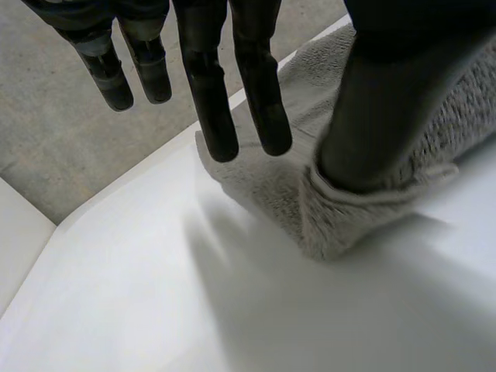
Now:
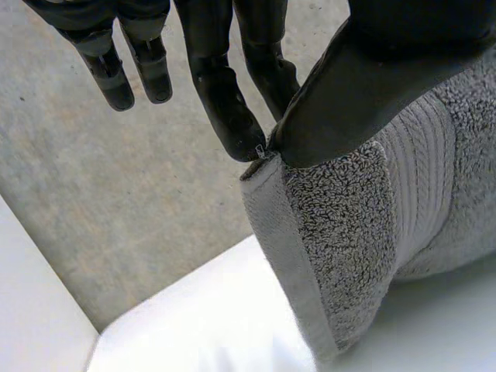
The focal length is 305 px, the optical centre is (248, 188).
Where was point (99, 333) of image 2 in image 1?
[56, 225]
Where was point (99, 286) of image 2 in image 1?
[46, 180]
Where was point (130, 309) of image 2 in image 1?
[86, 201]
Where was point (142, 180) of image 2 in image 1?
[66, 55]
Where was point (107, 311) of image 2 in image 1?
[61, 204]
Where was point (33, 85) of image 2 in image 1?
out of view
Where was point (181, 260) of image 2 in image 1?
[131, 147]
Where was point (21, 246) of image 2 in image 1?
out of view
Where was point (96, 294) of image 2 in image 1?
[45, 189]
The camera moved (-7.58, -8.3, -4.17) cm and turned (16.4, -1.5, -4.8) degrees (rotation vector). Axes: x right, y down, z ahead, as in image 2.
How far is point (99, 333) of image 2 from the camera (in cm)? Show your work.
In image 1: (56, 225)
Lens distortion: small
Corrected for the turn = (56, 225) rotated by (-16.4, 1.5, 4.8) degrees = (47, 300)
Parallax in x = 47 - 99 = -52 px
Pixels from centre = 47 - 248 = -201 px
Depth = (focal length × move right - pixels from centre × move ahead) / parallax = (305 × (-7.58) - (-201) × (-4.17)) / (-52) = (-2311.9 - 838.17) / (-52) = -3150.07 / (-52) = 60.6 cm
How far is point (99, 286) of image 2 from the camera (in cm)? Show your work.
In image 1: (46, 180)
Lens distortion: small
Corrected for the turn = (46, 180) rotated by (-16.4, 1.5, 4.8) degrees = (50, 251)
Parallax in x = 50 - 99 = -49 px
Pixels from centre = 50 - 248 = -198 px
Depth = (focal length × move right - pixels from centre × move ahead) / parallax = (305 × (-7.58) - (-198) × (-4.17)) / (-49) = (-2311.9 - 825.66) / (-49) = -3137.56 / (-49) = 64.0 cm
